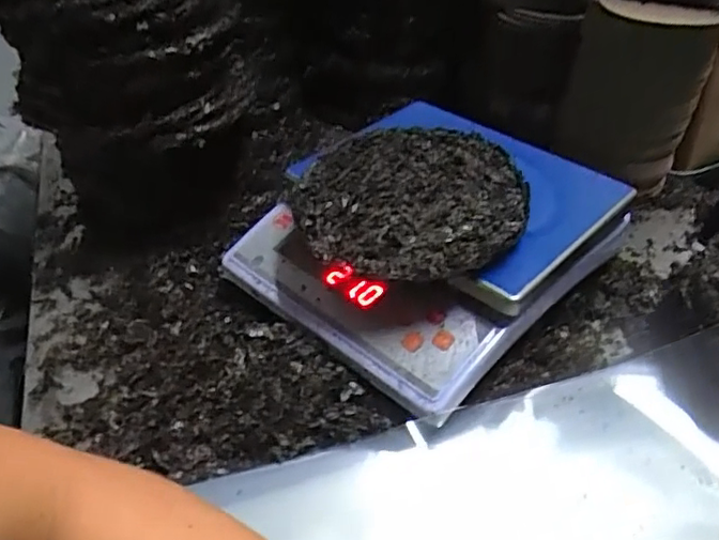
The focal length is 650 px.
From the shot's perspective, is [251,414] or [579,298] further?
[579,298]

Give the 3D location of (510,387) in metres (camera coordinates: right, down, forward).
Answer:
(0.130, 0.101, 0.549)

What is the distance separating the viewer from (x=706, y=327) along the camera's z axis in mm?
483

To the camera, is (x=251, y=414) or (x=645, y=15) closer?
(x=251, y=414)

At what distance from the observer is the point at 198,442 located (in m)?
0.533

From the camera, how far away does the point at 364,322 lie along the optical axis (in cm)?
56.4

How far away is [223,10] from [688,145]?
56.2cm

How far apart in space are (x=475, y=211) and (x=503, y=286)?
0.238 feet

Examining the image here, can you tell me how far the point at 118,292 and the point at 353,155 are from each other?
287 mm

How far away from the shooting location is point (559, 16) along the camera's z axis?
75.1 cm

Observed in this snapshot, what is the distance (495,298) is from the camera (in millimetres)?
514

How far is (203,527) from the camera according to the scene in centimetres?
29.7

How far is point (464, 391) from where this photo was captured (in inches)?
20.00

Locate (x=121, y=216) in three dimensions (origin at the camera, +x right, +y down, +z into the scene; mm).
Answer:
(-312, -70, 870)

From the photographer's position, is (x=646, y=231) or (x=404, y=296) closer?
(x=404, y=296)

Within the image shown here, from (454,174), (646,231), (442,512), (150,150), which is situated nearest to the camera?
(442,512)

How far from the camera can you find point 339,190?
58.3cm

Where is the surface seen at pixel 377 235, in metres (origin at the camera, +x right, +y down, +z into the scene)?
(0.015, -0.028, 0.539)

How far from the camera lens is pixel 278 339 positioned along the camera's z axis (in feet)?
1.837

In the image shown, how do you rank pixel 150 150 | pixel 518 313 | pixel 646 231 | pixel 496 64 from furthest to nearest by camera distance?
1. pixel 496 64
2. pixel 646 231
3. pixel 150 150
4. pixel 518 313

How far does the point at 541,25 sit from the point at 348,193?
37.1cm

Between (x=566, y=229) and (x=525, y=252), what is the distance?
6.0cm

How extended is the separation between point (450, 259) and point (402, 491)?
0.180 m
